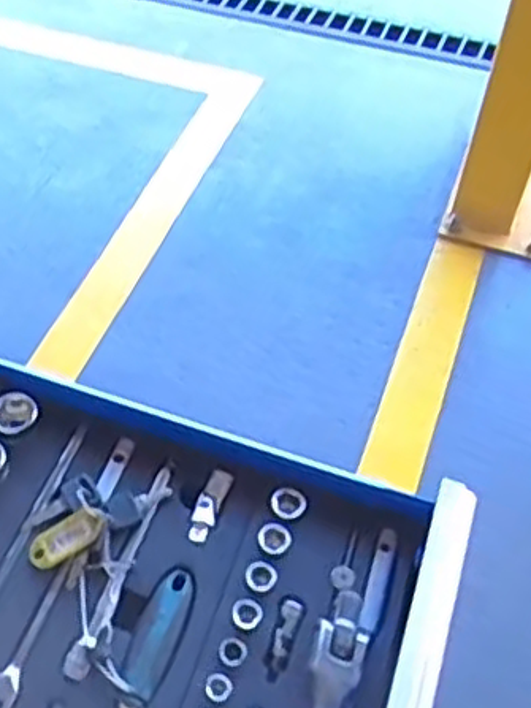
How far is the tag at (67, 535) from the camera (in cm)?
54.0
